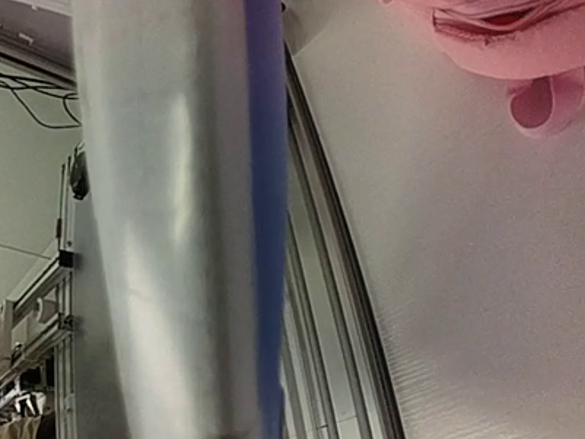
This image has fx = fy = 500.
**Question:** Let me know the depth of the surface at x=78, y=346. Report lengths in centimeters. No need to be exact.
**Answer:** Close to 72 centimeters.

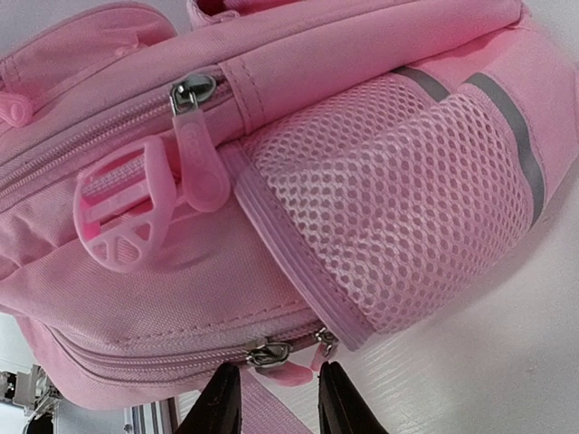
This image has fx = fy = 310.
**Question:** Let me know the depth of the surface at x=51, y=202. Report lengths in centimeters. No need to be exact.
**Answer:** Close to 9 centimeters.

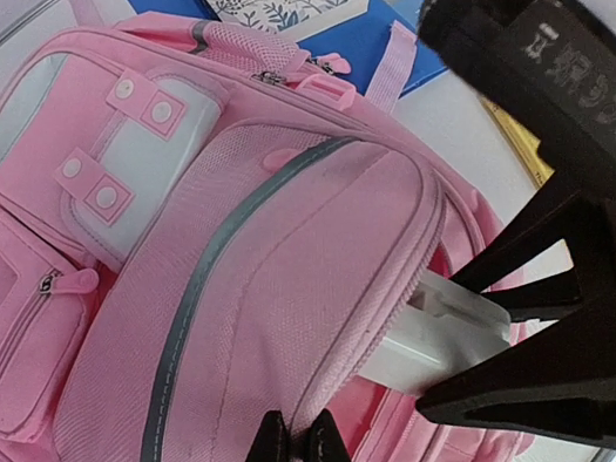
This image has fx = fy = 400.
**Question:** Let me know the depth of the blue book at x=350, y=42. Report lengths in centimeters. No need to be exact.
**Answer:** Close to 31 centimeters.

